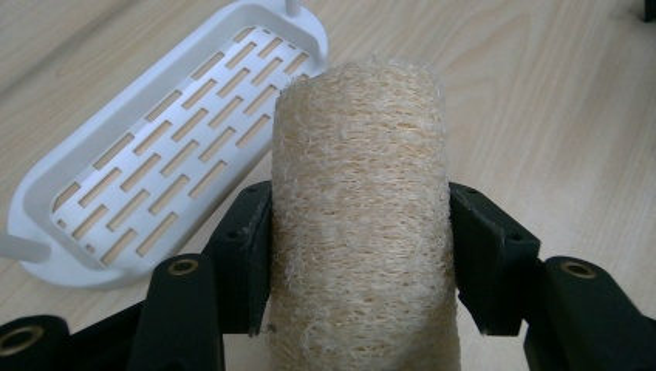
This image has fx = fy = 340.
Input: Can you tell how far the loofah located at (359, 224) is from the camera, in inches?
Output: about 2.5 inches
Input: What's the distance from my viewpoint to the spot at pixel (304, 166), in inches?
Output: about 2.7 inches
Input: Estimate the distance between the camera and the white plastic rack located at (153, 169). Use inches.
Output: about 6.1 inches
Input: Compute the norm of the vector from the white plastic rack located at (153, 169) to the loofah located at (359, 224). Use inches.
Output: about 5.0 inches
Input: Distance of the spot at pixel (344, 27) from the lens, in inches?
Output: about 7.6 inches
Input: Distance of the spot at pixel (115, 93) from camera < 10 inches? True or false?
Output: true
